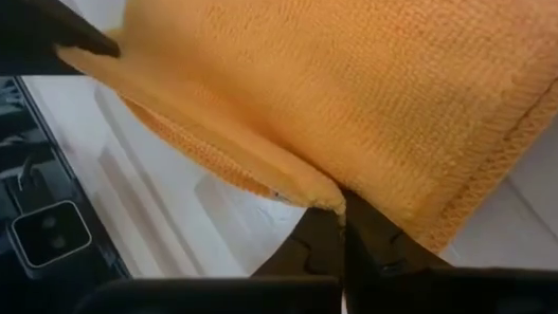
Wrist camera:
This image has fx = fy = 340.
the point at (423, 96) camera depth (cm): 8.9
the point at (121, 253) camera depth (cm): 26.7
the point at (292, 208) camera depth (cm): 14.1
